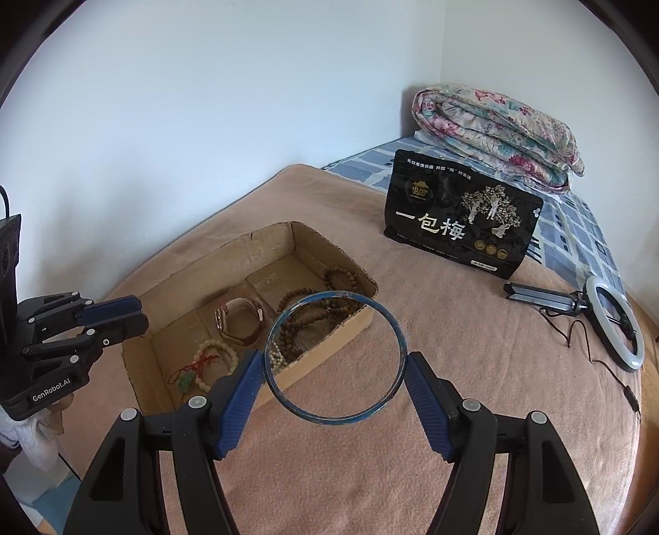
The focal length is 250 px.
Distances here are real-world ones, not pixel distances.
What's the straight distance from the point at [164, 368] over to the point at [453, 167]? 45.5 cm
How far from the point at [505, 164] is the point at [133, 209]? 115.5 cm
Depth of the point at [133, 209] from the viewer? 31.5 cm
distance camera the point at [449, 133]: 78.1 cm
